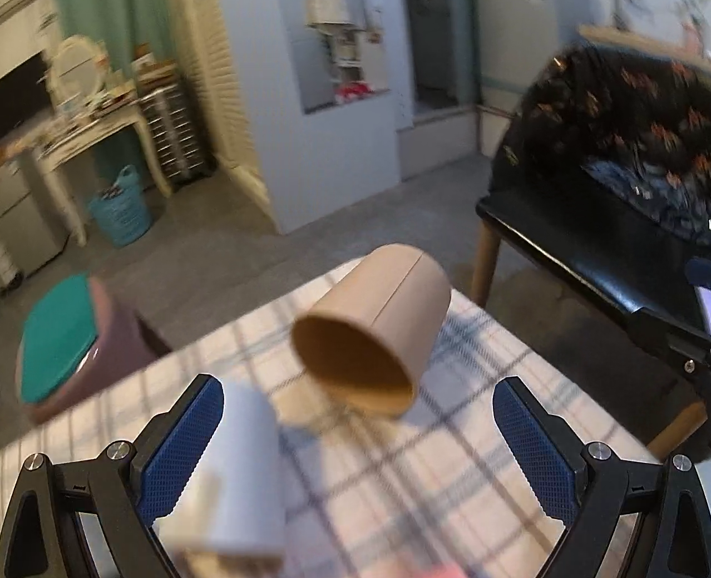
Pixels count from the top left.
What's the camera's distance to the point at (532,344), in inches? 33.0 in
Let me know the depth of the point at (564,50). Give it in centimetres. 44.5 cm
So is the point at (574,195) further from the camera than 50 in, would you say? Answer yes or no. no
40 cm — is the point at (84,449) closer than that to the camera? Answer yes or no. yes
